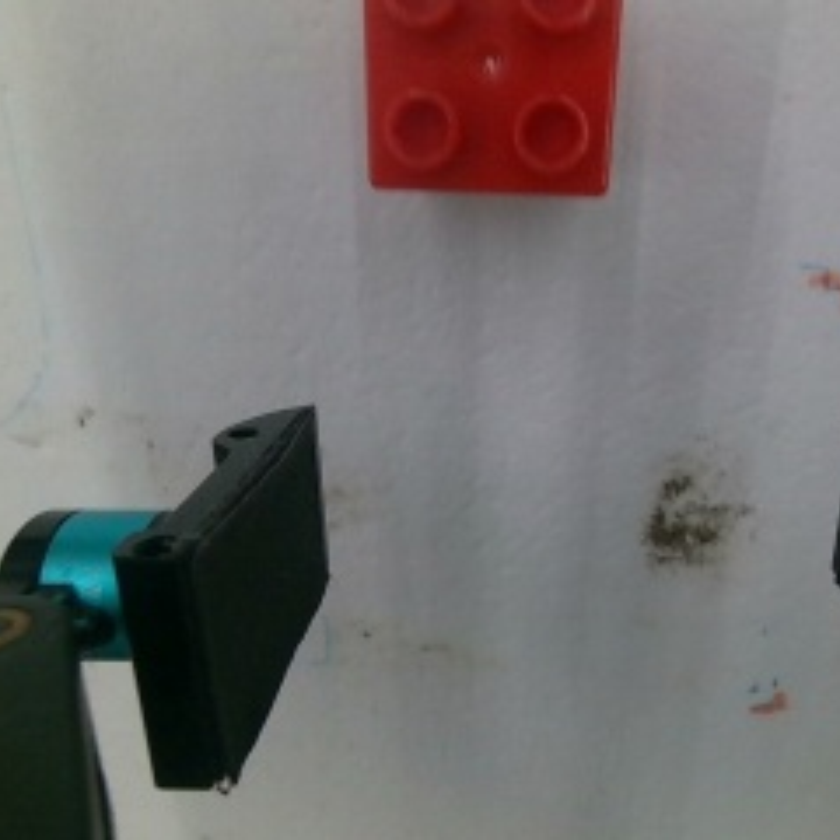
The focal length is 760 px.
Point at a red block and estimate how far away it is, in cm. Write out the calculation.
Location: (488, 68)
Edges: (369, 98), (614, 98)
Size in pixels = 614 - 369 = 245 px
Actual size ~ 3.0 cm
Depth = focal length * actual size / size in pixels = 760 * 3.0 / 245 = 9.3 cm
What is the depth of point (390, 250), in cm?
14.1
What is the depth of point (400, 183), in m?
0.10
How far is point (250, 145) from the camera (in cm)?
13.5
